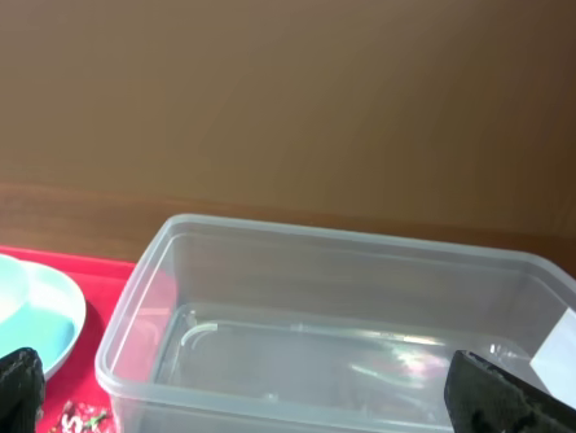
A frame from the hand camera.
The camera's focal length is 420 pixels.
The distance from the camera to the point at (20, 57) exceeds that to the point at (303, 262) by 16 cm.
Of the point at (471, 180) and the point at (407, 254), the more distant from the viewpoint is the point at (471, 180).
Between the point at (289, 58) and the point at (366, 326), the more distant from the lens is the point at (289, 58).
The depth at the point at (135, 151) is 58 cm.
As the crow flies, the point at (366, 326) to the point at (471, 180) is 34 cm.
distance from the point at (303, 262) to the point at (20, 57) is roughly 47 cm
